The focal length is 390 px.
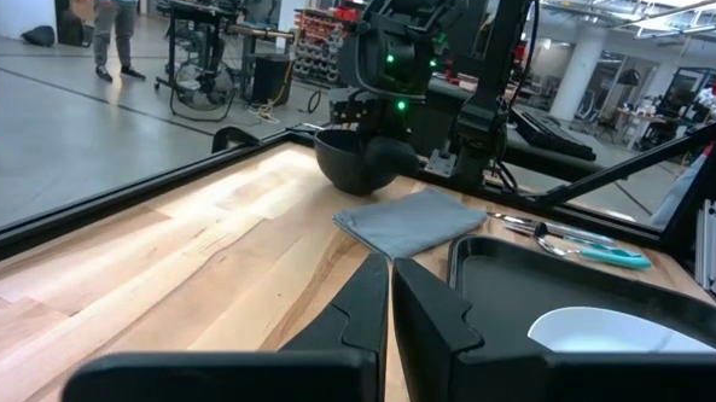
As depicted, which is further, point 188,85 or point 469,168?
point 188,85

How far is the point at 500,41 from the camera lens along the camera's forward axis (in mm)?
638

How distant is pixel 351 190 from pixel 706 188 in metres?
0.59

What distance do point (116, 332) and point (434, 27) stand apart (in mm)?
433

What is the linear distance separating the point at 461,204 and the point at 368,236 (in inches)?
9.09

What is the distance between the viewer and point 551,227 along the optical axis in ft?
2.16

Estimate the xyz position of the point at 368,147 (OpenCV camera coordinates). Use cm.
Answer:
(1.5, -7.8, 57.5)

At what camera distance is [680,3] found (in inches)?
178.41

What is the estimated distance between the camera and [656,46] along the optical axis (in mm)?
4462

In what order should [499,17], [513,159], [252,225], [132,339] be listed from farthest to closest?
[513,159]
[499,17]
[252,225]
[132,339]

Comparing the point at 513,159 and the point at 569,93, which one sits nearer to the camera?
the point at 513,159

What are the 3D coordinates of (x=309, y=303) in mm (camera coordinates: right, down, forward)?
(-44, 93, 355)

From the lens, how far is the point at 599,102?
4.66 meters

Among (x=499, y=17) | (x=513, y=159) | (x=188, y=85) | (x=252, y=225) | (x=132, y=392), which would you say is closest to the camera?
(x=132, y=392)

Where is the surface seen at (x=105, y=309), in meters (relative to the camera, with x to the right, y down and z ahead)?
(-0.193, 0.083, 0.294)

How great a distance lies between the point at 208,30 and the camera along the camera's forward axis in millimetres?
3675

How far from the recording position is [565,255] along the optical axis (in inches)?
23.15

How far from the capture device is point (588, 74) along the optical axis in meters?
4.66

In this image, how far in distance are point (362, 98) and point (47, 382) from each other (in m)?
0.44

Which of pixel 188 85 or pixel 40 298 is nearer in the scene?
pixel 40 298

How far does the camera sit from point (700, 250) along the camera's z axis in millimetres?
623

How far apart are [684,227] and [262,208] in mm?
711

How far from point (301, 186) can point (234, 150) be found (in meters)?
0.14
